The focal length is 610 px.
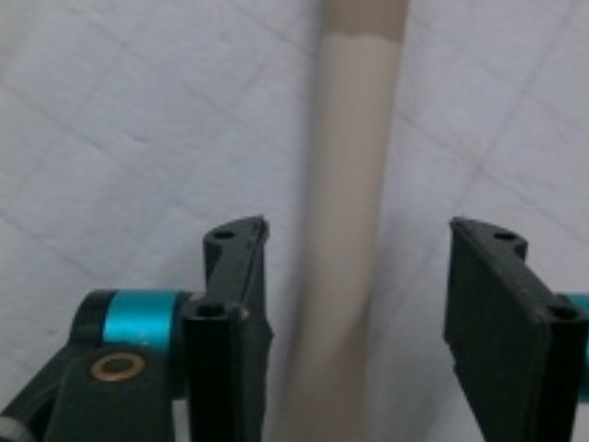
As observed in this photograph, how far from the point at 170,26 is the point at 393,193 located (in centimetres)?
5.5

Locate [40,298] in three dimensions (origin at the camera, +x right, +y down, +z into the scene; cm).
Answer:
(-4.6, 1.4, 10.9)

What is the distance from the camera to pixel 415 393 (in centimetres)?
11.4

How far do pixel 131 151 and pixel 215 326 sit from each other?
2.24 inches

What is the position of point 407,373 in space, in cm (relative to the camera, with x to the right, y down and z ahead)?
(2.2, 2.9, 11.4)

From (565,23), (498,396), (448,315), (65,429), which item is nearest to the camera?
(65,429)

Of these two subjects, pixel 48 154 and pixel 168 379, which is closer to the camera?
pixel 168 379

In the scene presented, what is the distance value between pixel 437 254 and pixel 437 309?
0.036 feet

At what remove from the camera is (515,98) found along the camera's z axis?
126 mm

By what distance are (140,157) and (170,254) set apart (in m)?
0.02

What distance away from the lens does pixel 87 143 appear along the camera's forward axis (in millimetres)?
114

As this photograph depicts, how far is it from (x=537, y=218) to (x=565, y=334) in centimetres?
5.9

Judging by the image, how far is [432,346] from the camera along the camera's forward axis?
0.380 ft

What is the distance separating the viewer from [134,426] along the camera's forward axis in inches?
2.28

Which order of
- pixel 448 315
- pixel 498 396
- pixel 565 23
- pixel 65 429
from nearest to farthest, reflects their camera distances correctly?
pixel 65 429, pixel 498 396, pixel 448 315, pixel 565 23

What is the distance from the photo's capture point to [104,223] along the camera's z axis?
0.11 m

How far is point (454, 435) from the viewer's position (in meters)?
0.11

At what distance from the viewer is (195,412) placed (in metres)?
0.07

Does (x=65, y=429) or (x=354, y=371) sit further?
(x=354, y=371)

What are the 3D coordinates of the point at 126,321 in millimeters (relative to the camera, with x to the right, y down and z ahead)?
(-21, 12, 74)

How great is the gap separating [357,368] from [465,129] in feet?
0.17

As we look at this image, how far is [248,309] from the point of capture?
75mm

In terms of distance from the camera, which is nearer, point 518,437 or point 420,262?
point 518,437
